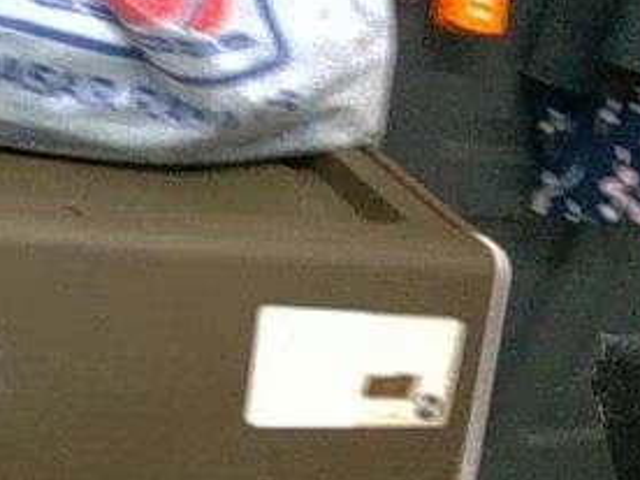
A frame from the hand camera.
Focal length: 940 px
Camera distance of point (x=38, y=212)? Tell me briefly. Seen from the camera, point (x=38, y=212) lies at a depth of 0.34 metres.
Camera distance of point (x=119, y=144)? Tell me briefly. Seen from the camera, point (x=119, y=144) lies at a depth of 0.45 metres.
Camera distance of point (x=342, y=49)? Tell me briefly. Seen from the camera, point (x=342, y=49) lies at a depth of 0.49 metres.
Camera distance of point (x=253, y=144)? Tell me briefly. Seen from the camera, point (x=253, y=144) lies at a depth of 0.49 metres.
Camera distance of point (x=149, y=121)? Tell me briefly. Seen from the camera, point (x=149, y=121) lies at a depth of 0.45 metres.
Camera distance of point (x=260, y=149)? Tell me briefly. Seen from the camera, point (x=260, y=149) lies at a depth of 0.49 metres.
